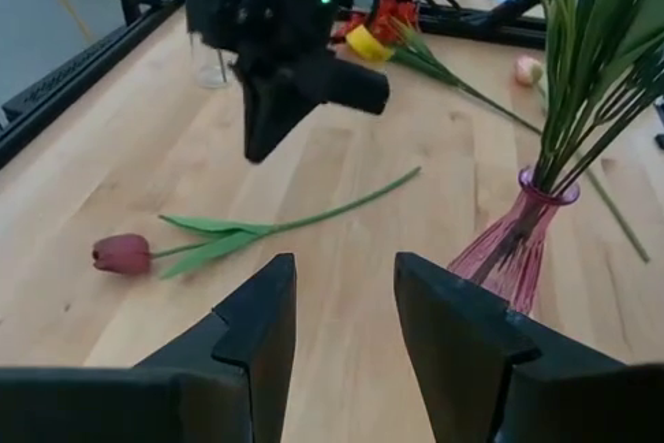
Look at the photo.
Keeping the pink vase visible while masking the broad green leaf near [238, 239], from which side of the image should a card slide in: left or right? left
Suppose someone exchanges the positions of the pink vase and the broad green leaf; where would the pink vase sit relative to the broad green leaf in the photo, right or left? left
